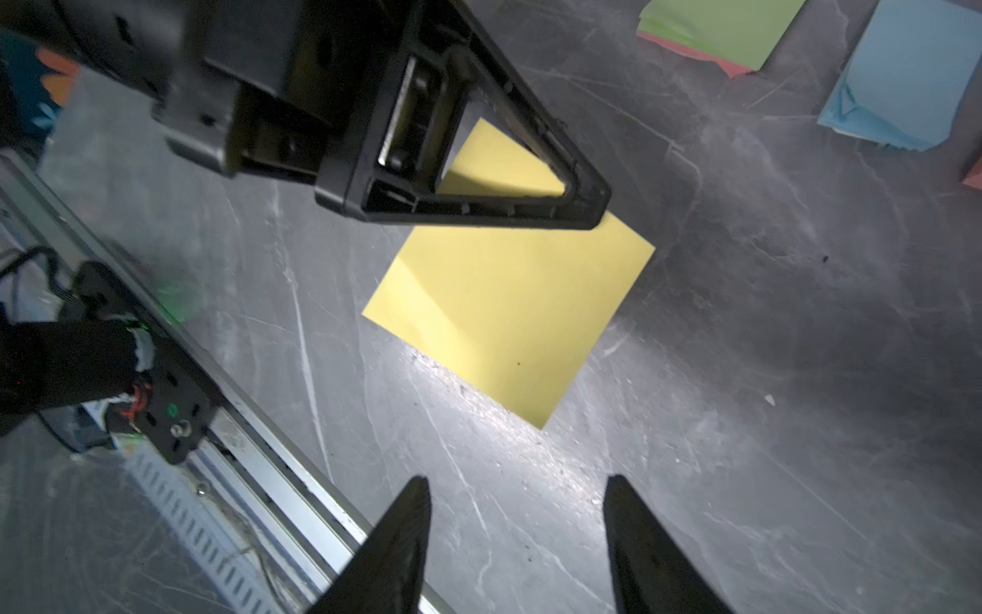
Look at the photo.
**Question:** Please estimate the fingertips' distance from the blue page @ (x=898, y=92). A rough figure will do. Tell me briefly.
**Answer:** Looks like 26 centimetres.

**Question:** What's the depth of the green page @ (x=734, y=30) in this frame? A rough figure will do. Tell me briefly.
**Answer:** 20 centimetres or so.

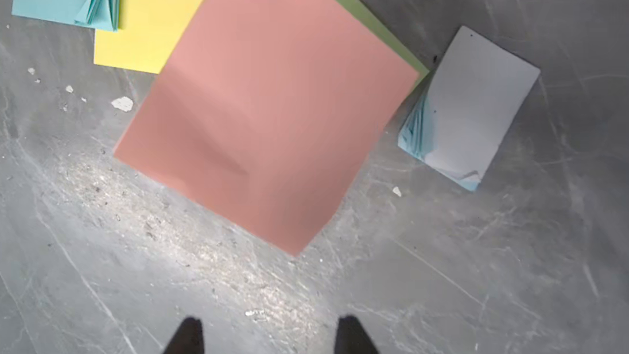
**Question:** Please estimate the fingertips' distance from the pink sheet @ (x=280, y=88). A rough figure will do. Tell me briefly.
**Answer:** Looks like 7 centimetres.

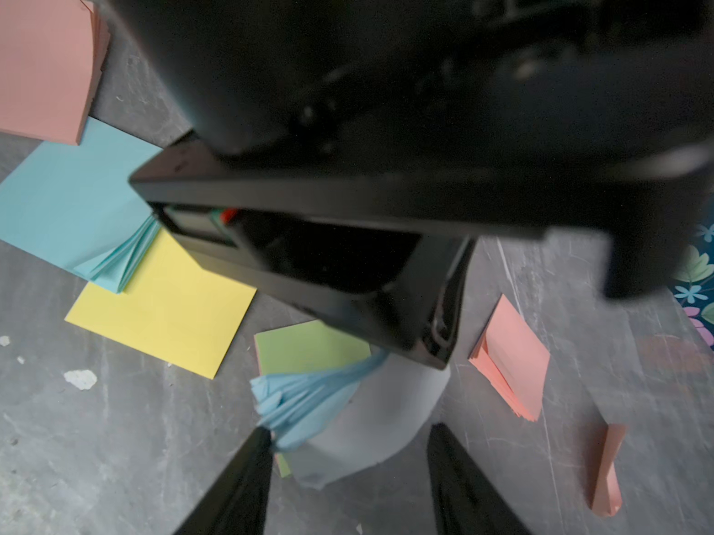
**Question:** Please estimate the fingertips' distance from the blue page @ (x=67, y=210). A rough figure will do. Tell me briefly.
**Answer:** Looks like 17 centimetres.

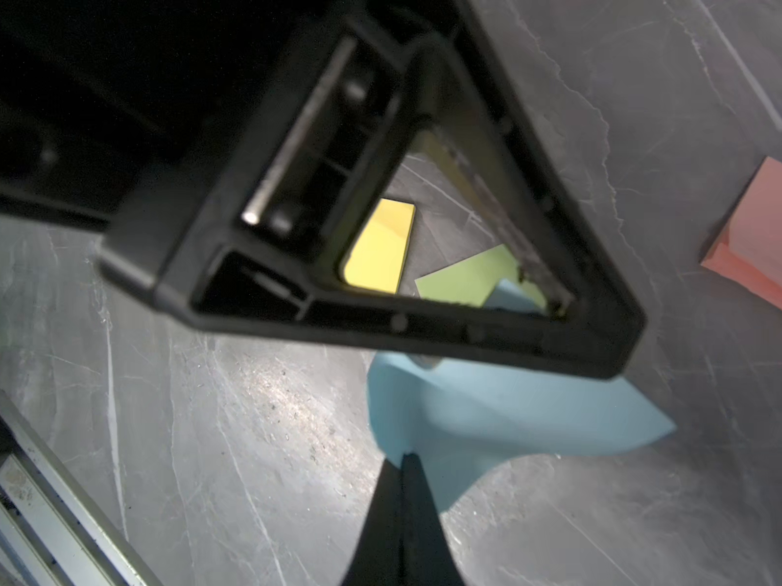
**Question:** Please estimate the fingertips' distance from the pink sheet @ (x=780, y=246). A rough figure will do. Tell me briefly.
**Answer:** Looks like 25 centimetres.

